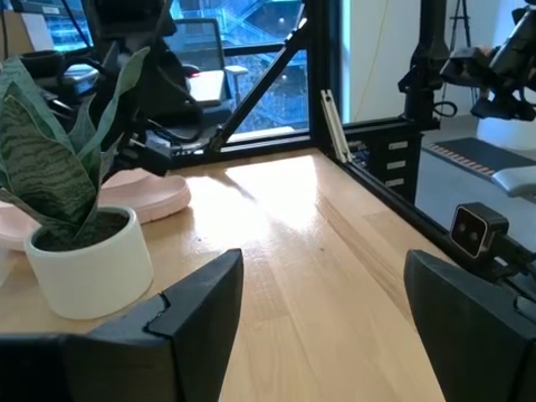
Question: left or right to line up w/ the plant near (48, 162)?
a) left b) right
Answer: a

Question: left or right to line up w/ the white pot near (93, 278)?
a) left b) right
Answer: a

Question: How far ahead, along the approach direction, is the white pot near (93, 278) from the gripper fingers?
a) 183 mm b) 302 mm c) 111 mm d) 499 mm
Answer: a

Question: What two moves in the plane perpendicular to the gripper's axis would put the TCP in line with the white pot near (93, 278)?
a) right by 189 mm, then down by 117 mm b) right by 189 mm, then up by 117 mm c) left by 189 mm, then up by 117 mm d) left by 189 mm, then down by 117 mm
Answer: d

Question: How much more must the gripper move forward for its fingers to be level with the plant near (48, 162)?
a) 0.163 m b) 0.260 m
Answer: a

